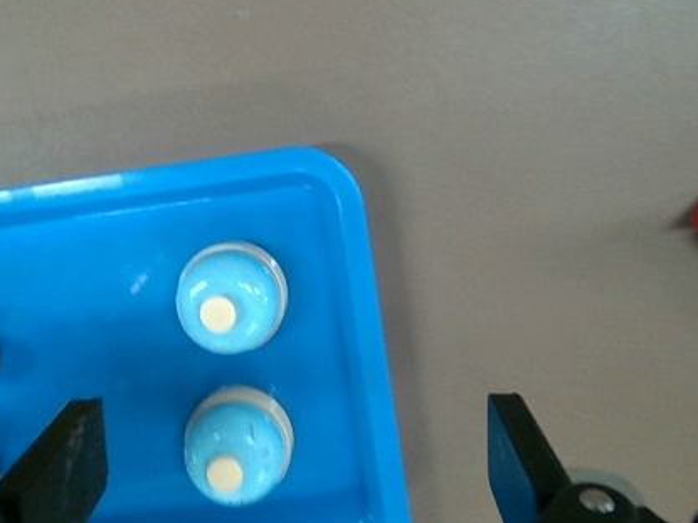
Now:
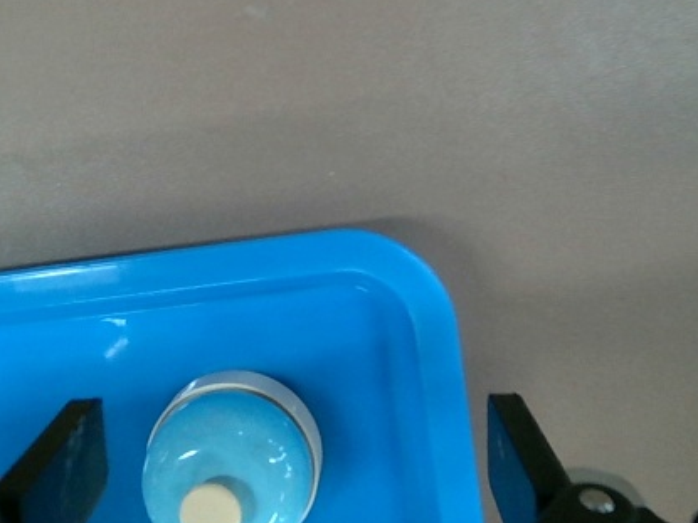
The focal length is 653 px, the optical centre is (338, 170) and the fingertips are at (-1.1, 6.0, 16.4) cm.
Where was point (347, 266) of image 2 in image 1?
[297, 168]
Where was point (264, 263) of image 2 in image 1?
[246, 167]
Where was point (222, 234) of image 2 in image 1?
[221, 155]
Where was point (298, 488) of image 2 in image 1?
[271, 310]
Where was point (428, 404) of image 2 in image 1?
[349, 267]
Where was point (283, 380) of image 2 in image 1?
[261, 245]
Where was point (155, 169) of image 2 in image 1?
[180, 114]
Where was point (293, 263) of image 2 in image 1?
[264, 167]
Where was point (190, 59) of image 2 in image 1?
[201, 44]
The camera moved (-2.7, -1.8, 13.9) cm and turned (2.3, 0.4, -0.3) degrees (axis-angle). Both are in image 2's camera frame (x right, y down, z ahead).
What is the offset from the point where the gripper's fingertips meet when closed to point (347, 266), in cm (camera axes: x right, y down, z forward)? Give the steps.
Match in image 1: (297, 168)
Lens distortion: small
Corrected for the turn = (297, 168) rotated by (-2.3, -0.4, 0.3) degrees = (292, 194)
Disparity in y = 194 − 266 = -72 px
Pixels from centre = 194 − 170 = 24 px
Depth = (focal length × move down − pixels from centre × move ahead) / disparity = (653 × (-1.8) − 24 × 13.9) / (-72) = (-1175.4 − 333.6) / (-72) = -1509 / (-72) = 21.0 cm
Right of the camera = (x − centre x) × depth / focal length = (347 − 338) × 21.0 / 653 = 0.3 cm
Down from the camera = (y − centre y) × depth / focal length = (266 − 170) × 21.0 / 653 = 3.1 cm
Offset = (right, down, depth) − fingertips = (0.3, 3.1, 21.0) − (-1.1, 6.0, 16.4) = (1.4, -2.9, 4.6) cm
Would closing now pinch that exact spot? no
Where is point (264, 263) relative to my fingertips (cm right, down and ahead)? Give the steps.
Match in image 1: (246, 167)
Lens distortion: small
Corrected for the turn = (246, 167) rotated by (-2.3, -0.4, 0.3) degrees = (241, 193)
Disparity in y = 193 − 263 = -70 px
Pixels from centre = 193 − 170 = 23 px
Depth = (focal length × move down − pixels from centre × move ahead) / disparity = (653 × (-1.8) − 23 × 13.9) / (-70) = (-1175.4 − 319.7) / (-70) = -1495.1 / (-70) = 21.4 cm
Right of the camera = (x − centre x) × depth / focal length = (264 − 338) × 21.4 / 653 = -2.4 cm
Down from the camera = (y − centre y) × depth / focal length = (263 − 170) × 21.4 / 653 = 3.0 cm
Offset = (right, down, depth) − fingertips = (-2.4, 3.0, 21.4) − (-1.1, 6.0, 16.4) = (-1.3, -3.0, 5.0) cm
Would closing now pinch that exact spot? no
